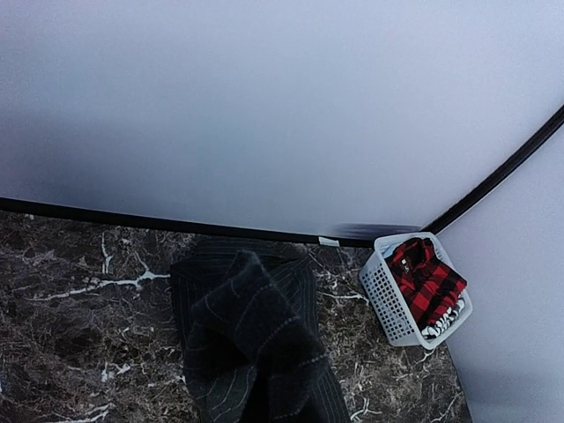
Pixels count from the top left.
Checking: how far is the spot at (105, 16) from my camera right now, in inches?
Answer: 9.1
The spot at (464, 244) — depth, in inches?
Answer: 30.9
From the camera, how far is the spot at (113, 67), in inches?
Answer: 11.1
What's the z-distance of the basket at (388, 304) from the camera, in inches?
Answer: 23.2
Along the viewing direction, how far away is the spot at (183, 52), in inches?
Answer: 11.6
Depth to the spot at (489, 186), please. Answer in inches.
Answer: 28.2
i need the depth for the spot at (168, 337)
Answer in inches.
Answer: 15.2
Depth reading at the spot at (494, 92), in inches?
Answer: 17.5
